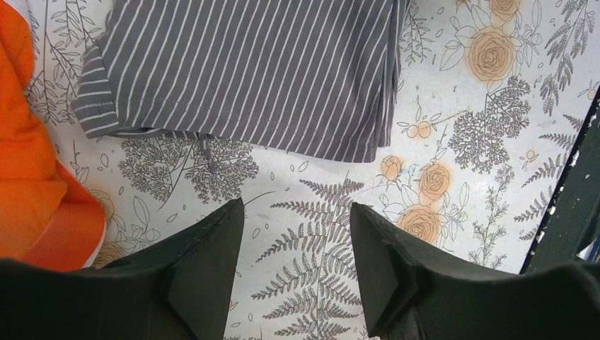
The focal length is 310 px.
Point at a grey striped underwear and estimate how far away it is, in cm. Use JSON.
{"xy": [263, 72], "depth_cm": 20.7}
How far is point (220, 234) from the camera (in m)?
0.11
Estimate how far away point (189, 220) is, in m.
0.21
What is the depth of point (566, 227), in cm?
27.1
